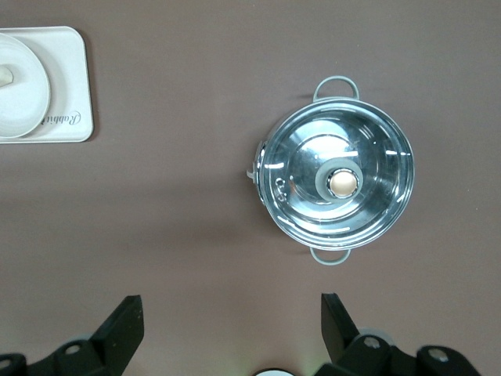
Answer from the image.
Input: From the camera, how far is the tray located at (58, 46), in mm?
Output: 592 millimeters.
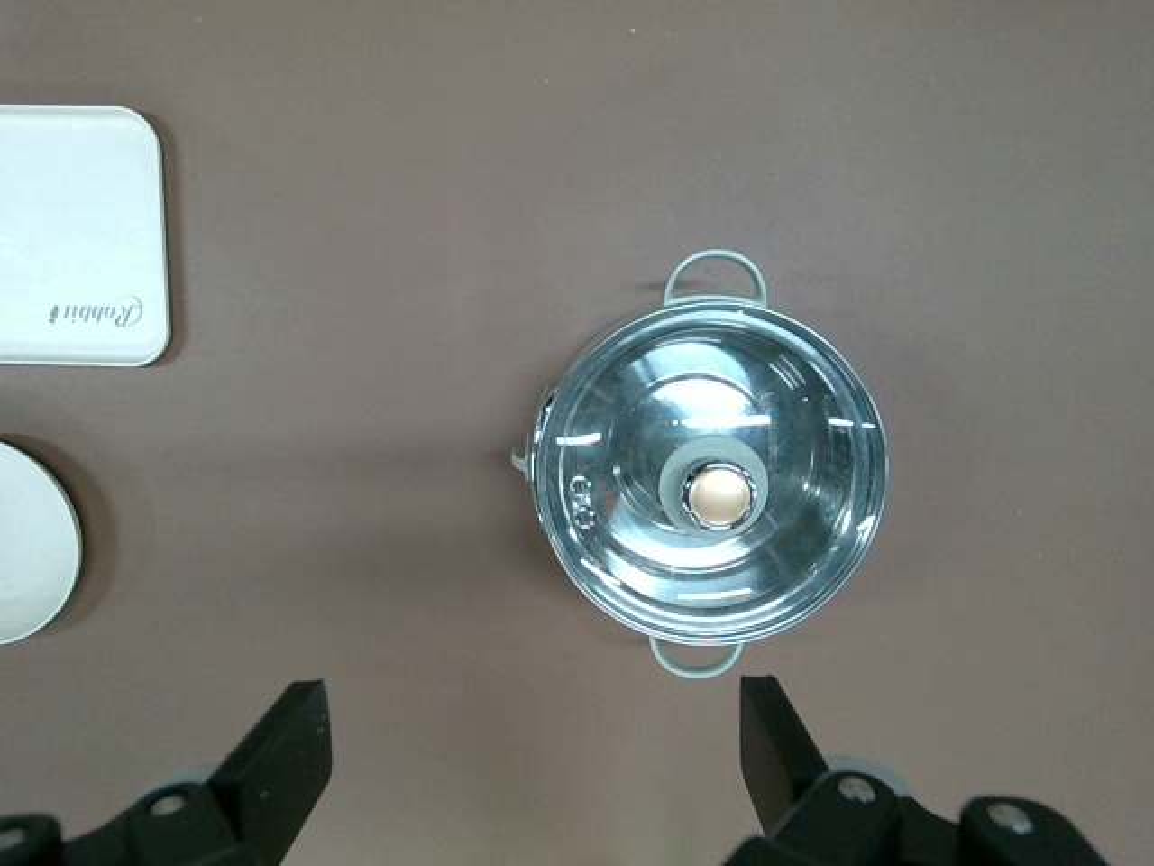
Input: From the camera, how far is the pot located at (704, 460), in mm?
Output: 437 millimeters.
